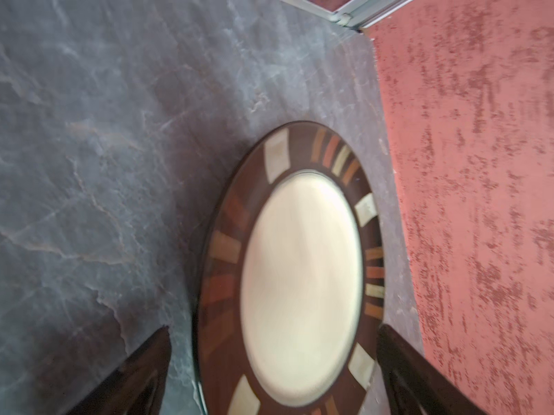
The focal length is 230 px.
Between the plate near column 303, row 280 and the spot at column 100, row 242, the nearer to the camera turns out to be the spot at column 100, row 242.
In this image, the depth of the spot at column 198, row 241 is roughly 13 centimetres.
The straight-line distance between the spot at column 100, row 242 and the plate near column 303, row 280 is 13 centimetres.
